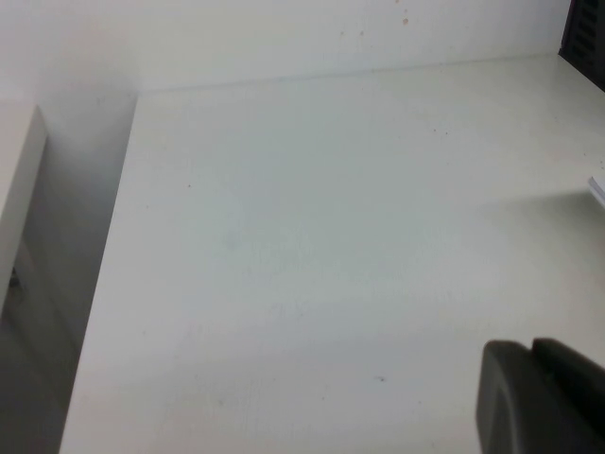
[request] What's the distance from my viewpoint to pixel (416,20)? Measure in centimetres. Tell me briefly.
[reply] The range from the camera to pixel (416,20) is 56.8cm.
[request] Between pixel (416,20) and pixel (559,377), what's the distance? Measure in centimetres. Tell me briefly.
[reply] The real-world distance between pixel (416,20) and pixel (559,377) is approximately 53.6cm.
[request] Which is farther away in this picture, pixel (559,377) or pixel (232,235)? Use a full sentence.
[reply] Of pixel (559,377) and pixel (232,235), the one farther from the camera is pixel (232,235).
[request] Between pixel (450,175) and pixel (94,400), which is nearer the lens? Use a full sentence.
[reply] When pixel (94,400) and pixel (450,175) are compared by distance to the camera, the closer is pixel (94,400).
